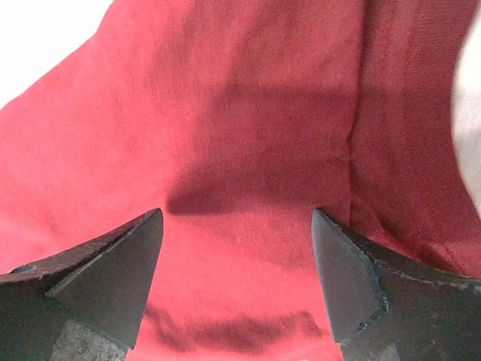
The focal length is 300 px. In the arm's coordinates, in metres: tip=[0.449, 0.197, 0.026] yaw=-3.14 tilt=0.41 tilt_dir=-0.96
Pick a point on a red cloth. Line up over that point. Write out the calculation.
Red cloth: pixel (226, 113)
Where the gripper would land: (235, 215)
Offset right in the image: about -0.004 m
Offset up in the image: about 0.052 m
Image right, in the arm's axes = (cos(yaw), sin(yaw)) = (cos(-3.14), sin(-3.14)) = (-1.000, -0.002)
Image up, in the arm's axes = (-sin(yaw), cos(yaw)) = (0.002, -1.000)
Move = offset right * image right + offset up * image up = -0.004 * (-1.000, -0.002) + 0.052 * (0.002, -1.000) = (0.004, -0.052) m
New position = tip + move = (0.449, 0.197) + (0.004, -0.052) = (0.453, 0.145) m
Length of the move = sqrt(0.004^2 + (-0.052)^2) = 0.052 m
Lined up before the move (within 0.02 m)? 0.052 >= 0.02, so no
